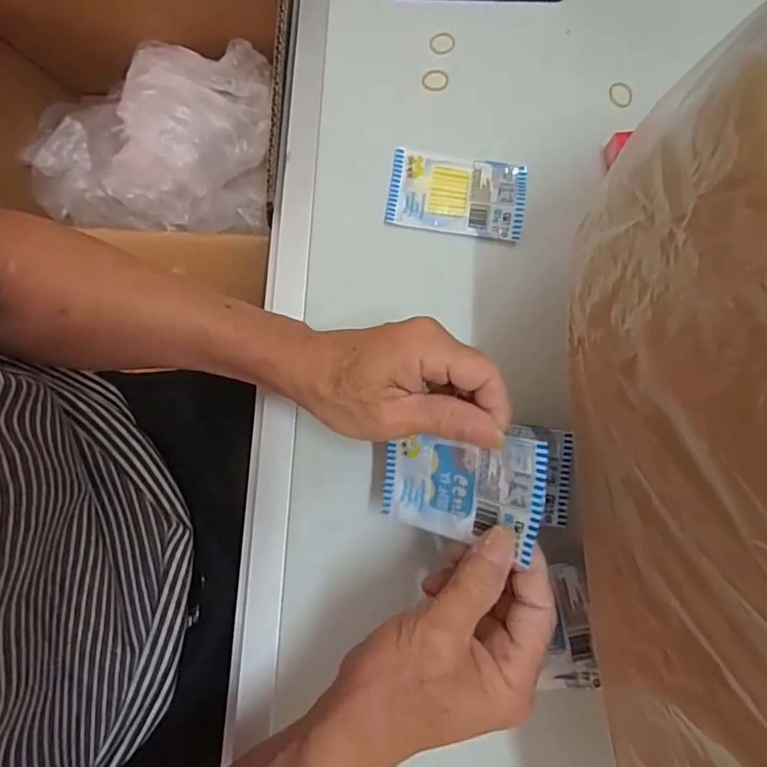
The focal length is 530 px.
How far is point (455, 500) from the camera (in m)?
0.29
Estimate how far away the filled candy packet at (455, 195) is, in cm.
40.5
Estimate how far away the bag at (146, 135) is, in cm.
61.3
